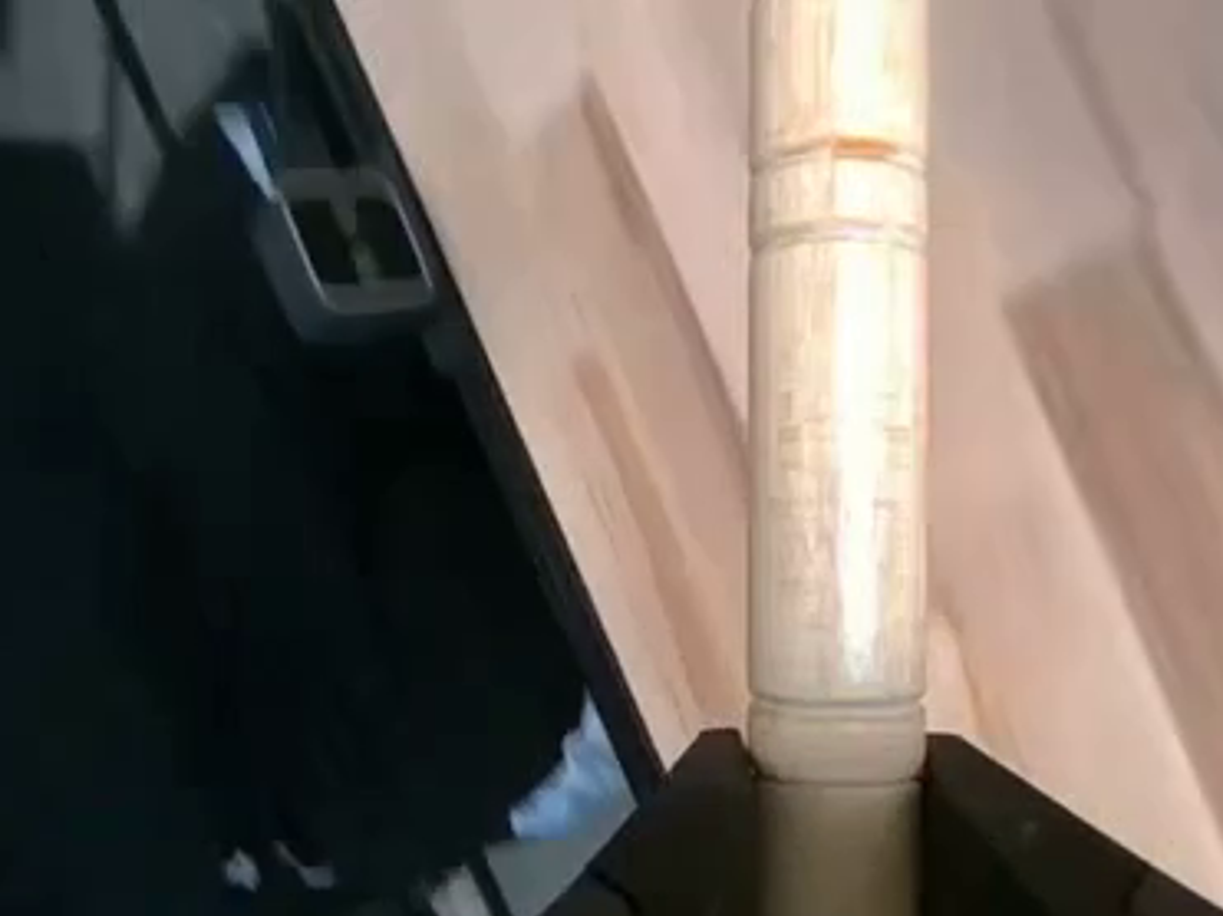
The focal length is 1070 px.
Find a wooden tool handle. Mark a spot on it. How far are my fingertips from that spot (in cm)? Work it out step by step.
Where the fingertips would meet: pixel (849, 774), depth ≈ 10.9 cm
Wooden tool handle: pixel (852, 756), depth ≈ 9.6 cm
Forward = object depth - fingertip depth = 9.6 - 10.9 = -1.3 cm
Right of the fingertips ≈ -0.1 cm
Down from the fingertips ≈ -0.4 cm
Total distance = √(forward² + right² + down²) = √((-1.3)² + (-0.1)² + (-0.4)²) = 1.4 cm
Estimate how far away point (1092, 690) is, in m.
0.27
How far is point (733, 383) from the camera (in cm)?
31.8
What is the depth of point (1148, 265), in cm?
23.9
